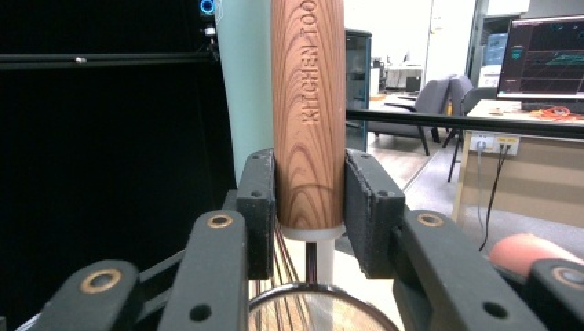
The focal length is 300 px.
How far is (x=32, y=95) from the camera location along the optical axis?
86.7 cm

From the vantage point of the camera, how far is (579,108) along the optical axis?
1.23 metres

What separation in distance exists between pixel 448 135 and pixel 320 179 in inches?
148.03

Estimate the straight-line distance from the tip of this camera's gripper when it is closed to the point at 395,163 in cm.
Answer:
293.6

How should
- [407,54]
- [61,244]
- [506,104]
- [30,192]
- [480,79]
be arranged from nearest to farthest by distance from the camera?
[30,192] < [61,244] < [506,104] < [480,79] < [407,54]

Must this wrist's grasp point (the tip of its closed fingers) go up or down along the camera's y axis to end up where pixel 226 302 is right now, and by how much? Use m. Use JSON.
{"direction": "down", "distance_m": 0.016}

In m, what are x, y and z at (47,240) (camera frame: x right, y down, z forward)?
(-0.798, 0.247, 0.973)

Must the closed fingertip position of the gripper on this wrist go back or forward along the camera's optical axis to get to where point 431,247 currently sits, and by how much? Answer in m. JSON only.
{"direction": "back", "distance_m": 0.049}

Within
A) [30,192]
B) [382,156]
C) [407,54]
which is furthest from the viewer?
[407,54]

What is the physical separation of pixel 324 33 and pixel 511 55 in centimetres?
165.3

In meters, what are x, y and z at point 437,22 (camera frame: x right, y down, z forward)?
(1.900, -1.853, 3.866)

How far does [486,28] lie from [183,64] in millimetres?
3852

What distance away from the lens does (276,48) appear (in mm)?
99

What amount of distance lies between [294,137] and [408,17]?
4732mm

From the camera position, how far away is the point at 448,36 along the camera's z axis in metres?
3.83

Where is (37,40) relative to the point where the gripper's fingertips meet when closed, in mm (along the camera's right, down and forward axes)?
(-728, -360, 733)

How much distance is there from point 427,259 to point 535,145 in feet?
4.84

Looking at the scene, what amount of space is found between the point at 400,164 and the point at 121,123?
241.8cm

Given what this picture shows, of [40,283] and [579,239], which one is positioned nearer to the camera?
[40,283]

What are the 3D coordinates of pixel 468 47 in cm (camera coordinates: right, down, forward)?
(223.7, -148.1, 373.9)

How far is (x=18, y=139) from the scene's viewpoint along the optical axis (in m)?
0.87

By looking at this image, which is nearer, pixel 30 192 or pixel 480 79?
pixel 30 192

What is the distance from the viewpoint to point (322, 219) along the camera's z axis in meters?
0.10

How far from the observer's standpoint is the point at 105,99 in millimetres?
1014

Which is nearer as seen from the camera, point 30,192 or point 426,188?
point 30,192

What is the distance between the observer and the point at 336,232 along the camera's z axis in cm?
9.9

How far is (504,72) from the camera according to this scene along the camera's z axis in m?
1.37
